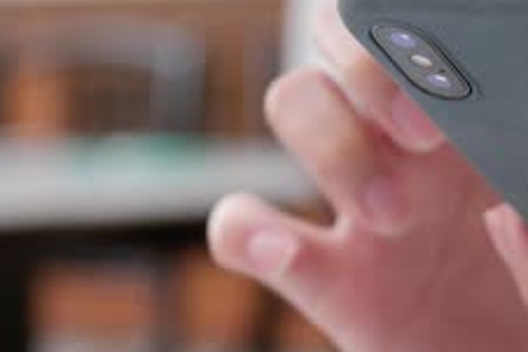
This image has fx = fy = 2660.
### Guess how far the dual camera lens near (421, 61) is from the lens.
519 mm

